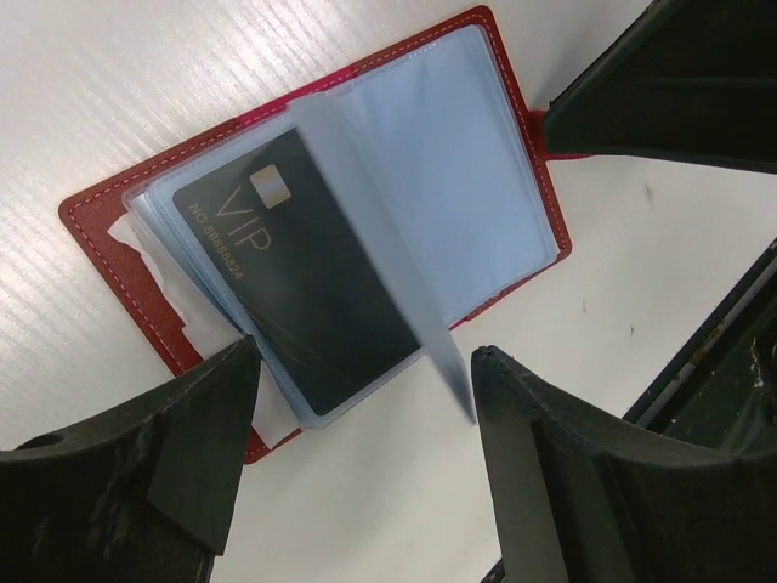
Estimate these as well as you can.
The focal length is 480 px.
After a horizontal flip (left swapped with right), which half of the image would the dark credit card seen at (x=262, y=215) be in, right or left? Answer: right
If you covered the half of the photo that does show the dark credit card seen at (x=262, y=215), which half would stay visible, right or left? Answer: right
